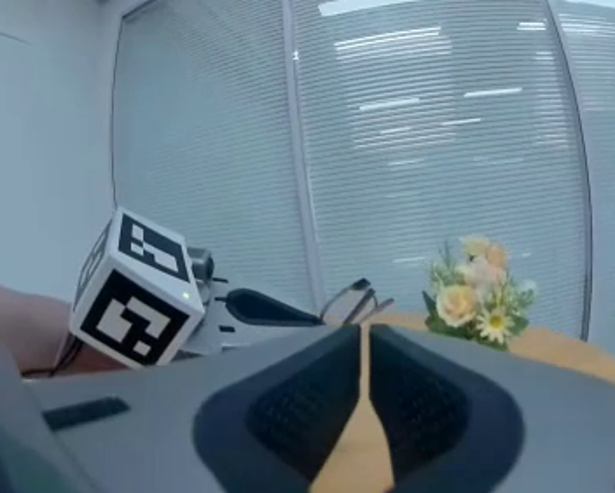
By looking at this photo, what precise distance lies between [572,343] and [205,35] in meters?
1.680

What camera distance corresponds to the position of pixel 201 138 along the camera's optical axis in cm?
105.4

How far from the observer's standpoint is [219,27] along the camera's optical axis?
928 mm

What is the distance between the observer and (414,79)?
743 mm

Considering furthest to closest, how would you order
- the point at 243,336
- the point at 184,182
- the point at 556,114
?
1. the point at 184,182
2. the point at 556,114
3. the point at 243,336

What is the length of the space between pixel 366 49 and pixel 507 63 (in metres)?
0.531

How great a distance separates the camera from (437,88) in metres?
0.725

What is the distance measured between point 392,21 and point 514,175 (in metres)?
0.730

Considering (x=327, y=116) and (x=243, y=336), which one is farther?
(x=327, y=116)

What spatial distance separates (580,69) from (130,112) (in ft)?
6.730

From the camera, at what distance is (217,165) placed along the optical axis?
1053 mm

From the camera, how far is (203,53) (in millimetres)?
976

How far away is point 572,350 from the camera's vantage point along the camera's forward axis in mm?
389

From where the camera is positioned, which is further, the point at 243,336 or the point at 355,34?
the point at 355,34

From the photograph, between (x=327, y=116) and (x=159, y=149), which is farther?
(x=159, y=149)

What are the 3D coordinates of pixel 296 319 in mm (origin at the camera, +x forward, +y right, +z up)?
(265, -12, -71)

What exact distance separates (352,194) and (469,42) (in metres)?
0.717

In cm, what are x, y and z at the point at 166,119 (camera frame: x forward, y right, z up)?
(109.9, -67.4, 55.1)

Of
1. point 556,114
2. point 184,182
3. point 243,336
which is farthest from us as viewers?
point 184,182

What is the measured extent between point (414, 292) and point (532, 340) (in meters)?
0.451

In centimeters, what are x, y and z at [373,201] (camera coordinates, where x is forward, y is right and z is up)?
(89.0, 22.7, 15.3)

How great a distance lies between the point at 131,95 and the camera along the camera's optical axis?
115.3 cm

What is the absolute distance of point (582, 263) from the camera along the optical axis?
679 millimetres
